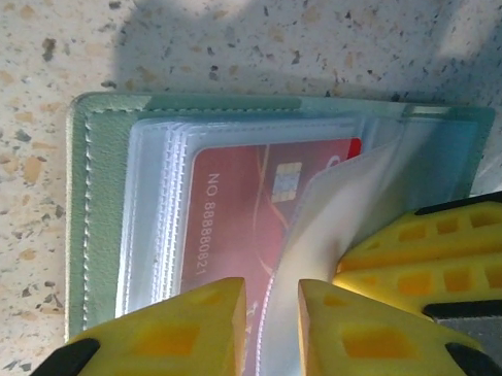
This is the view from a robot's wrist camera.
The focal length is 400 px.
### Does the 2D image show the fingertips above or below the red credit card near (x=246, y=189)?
below

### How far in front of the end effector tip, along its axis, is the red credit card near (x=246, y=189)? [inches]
0.7

